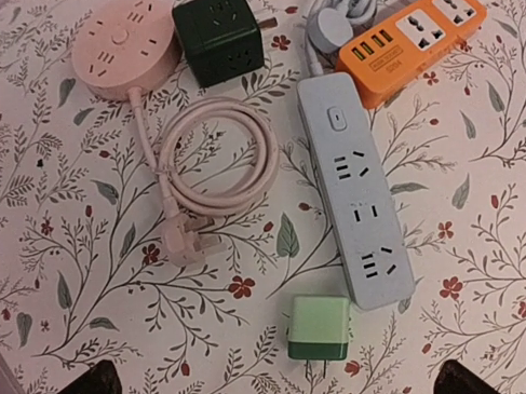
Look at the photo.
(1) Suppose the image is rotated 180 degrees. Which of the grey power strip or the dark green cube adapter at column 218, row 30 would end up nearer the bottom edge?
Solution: the dark green cube adapter
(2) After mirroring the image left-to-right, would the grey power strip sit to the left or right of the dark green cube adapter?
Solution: left
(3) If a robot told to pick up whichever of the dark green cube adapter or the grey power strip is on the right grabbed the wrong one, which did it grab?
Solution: the dark green cube adapter
